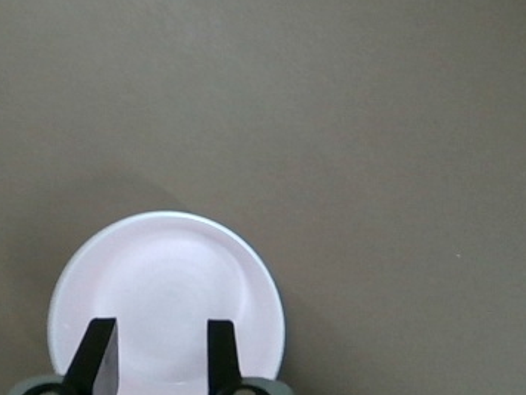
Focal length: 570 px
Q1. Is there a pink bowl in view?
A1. Yes.

